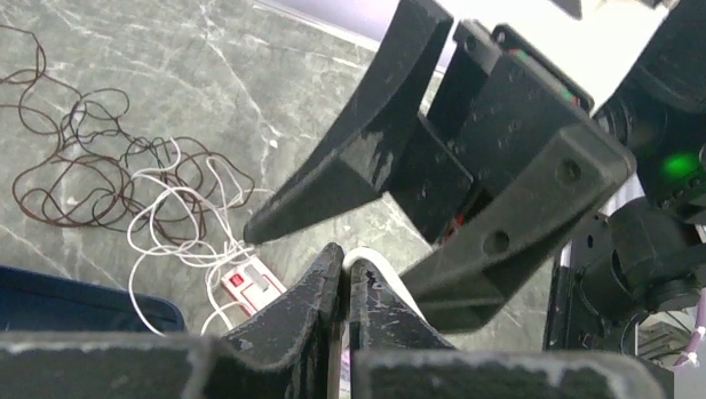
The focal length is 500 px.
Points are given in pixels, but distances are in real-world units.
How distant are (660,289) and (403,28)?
1.078 feet

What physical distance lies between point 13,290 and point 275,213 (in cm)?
30.8

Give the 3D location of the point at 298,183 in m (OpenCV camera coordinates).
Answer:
(-0.022, -0.006, 0.201)

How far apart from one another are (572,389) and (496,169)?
162 mm

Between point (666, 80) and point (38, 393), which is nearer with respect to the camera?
point (38, 393)

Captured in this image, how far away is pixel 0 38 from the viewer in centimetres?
53.7

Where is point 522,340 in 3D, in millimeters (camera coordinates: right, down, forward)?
(158, 131, 454)

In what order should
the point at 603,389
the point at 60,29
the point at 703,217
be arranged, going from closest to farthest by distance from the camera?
the point at 603,389 → the point at 703,217 → the point at 60,29

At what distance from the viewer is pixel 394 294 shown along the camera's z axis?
0.103 meters

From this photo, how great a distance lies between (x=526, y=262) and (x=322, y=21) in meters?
0.557

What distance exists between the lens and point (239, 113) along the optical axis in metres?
0.539

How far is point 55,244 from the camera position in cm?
42.9

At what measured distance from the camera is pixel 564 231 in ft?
0.517

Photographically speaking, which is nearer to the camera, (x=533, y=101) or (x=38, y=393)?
(x=38, y=393)

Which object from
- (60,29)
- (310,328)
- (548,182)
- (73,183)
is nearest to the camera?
(310,328)

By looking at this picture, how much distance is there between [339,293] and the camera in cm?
10.9

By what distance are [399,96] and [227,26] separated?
479 millimetres

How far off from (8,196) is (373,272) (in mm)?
450

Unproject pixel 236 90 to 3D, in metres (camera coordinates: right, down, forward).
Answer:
(-0.130, -0.121, 0.555)

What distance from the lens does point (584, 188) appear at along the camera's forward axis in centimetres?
14.5

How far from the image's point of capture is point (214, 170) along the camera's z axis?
0.495 metres

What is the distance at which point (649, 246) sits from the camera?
14.91 inches

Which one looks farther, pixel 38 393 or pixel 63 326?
pixel 63 326
